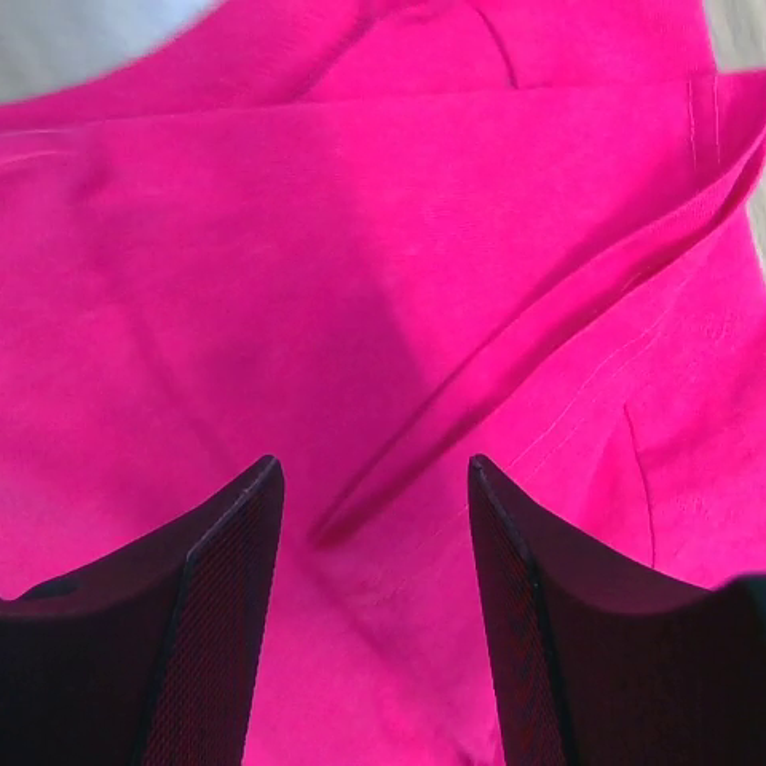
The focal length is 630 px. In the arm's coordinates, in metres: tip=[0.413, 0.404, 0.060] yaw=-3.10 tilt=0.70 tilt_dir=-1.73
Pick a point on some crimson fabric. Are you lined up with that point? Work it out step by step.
Crimson fabric: at (366, 243)
Going straight down, the gripper lands at: (357, 434)
Error right in the picture: about 0.003 m
Error up in the picture: about 0.054 m
Picture right, in the arm's axes = (cos(yaw), sin(yaw)) = (cos(-3.10), sin(-3.10)) = (-0.999, -0.042)
Picture up, in the arm's axes = (-sin(yaw), cos(yaw)) = (0.042, -0.999)
Move = error right * picture right + error up * picture up = 0.003 * (-0.999, -0.042) + 0.054 * (0.042, -0.999) = (-0.001, -0.054) m
New position = tip + move = (0.413, 0.404) + (-0.001, -0.054) = (0.412, 0.350) m
Length of the move = sqrt((-0.001)^2 + (-0.054)^2) = 0.054 m
Lined up (within 0.02 m)? 0.054 >= 0.02, so no
